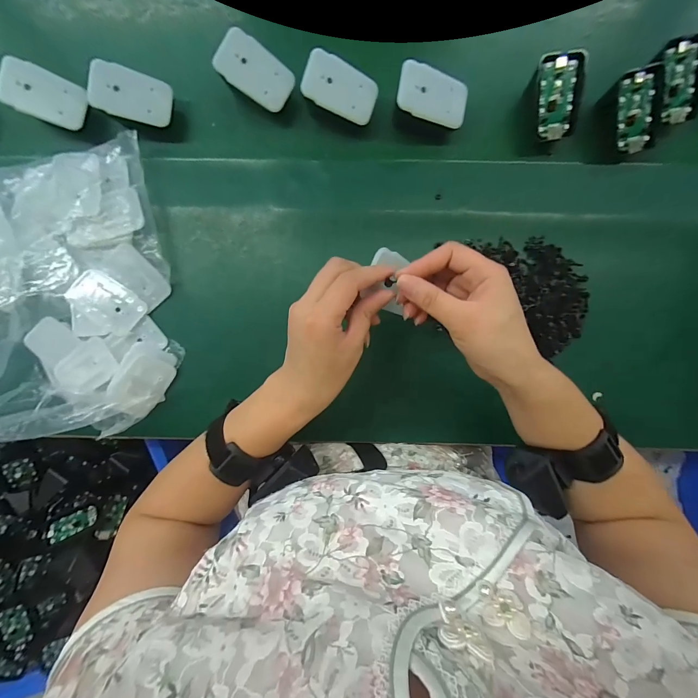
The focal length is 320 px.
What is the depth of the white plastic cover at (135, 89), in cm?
30.9
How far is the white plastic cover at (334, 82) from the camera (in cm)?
30.2
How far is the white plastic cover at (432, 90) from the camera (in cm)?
30.1
